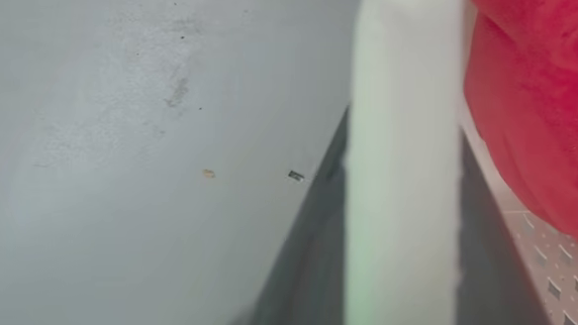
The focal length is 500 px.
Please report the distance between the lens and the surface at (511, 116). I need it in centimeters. Approximately 18.9 cm.
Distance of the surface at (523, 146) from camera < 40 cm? Yes.
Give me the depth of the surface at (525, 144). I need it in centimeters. Approximately 18.9 cm.
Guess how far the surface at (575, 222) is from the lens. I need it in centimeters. Approximately 19.4 cm.
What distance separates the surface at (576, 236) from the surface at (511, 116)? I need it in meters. Approximately 0.061 m.
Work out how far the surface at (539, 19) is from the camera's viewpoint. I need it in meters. Approximately 0.135 m.
